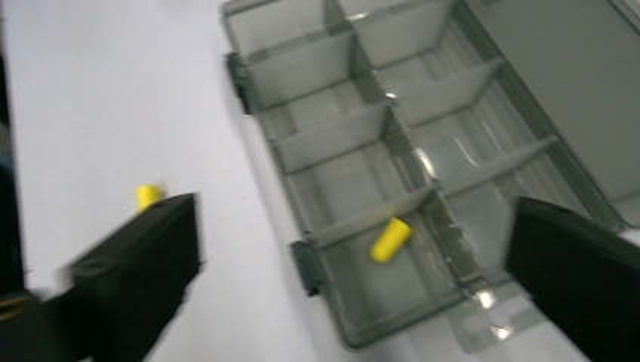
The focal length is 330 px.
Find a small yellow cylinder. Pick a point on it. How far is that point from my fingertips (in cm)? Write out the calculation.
Where the fingertips would meet: at (345, 200), depth: about 11.2 cm
Small yellow cylinder: at (391, 240), depth: about 17.0 cm
Ahead = object depth - fingertip depth = 17.0 - 11.2 = 5.8 cm
Right of the fingertips: about 2.9 cm
Down from the fingertips: about 2.4 cm
Distance = sqrt(ahead^2 + right^2 + down^2) = sqrt(5.8^2 + 2.9^2 + 2.4^2) = 6.9 cm
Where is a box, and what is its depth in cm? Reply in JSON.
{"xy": [332, 136], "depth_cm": 17.4}
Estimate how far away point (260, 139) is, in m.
0.208
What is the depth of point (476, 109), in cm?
20.4
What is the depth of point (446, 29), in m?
0.205
